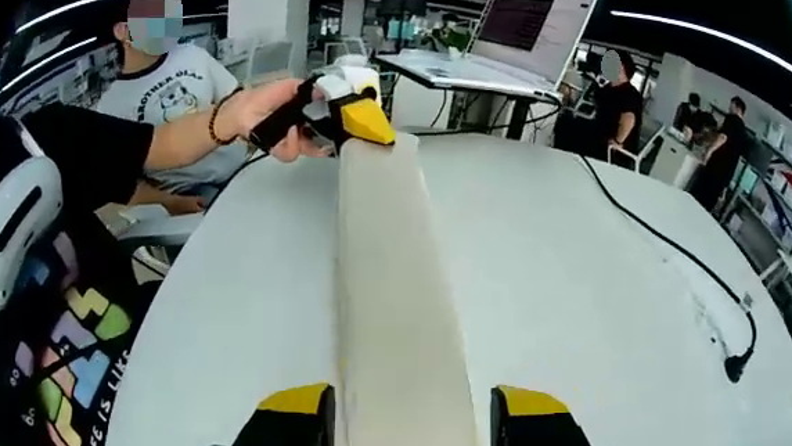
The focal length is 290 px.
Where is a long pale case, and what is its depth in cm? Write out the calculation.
Location: (399, 327)
Edges: (338, 340), (459, 322)
Size in pixels = sqrt((459 - 338)^2 + (340 - 322)^2) = 122 px
Real size ≈ 5.0 cm
Distance = focal length * real size / size in pixels = 290 * 5.0 / 122 = 11.9 cm
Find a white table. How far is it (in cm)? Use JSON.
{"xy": [586, 315], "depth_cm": 21.7}
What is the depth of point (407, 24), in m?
2.963
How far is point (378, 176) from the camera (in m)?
0.165
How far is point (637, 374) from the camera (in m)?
0.173
